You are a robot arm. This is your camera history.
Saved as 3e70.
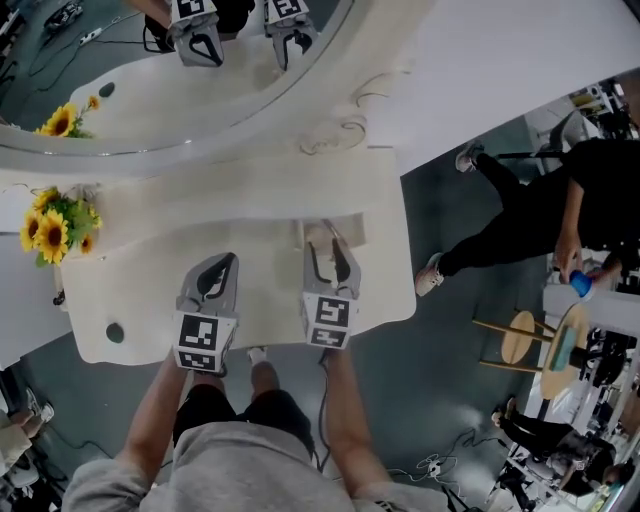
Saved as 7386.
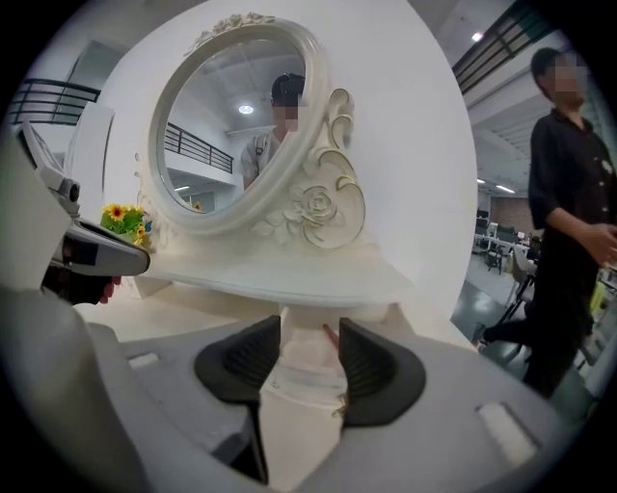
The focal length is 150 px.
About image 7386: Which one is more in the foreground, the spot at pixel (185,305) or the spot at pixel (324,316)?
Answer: The spot at pixel (324,316).
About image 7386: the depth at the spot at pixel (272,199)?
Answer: 9.8 in.
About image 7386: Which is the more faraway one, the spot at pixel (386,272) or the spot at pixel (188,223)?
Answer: The spot at pixel (188,223).
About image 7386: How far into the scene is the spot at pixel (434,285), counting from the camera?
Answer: 11.5 in.
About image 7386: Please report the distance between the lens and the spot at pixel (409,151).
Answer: 8.7 in.
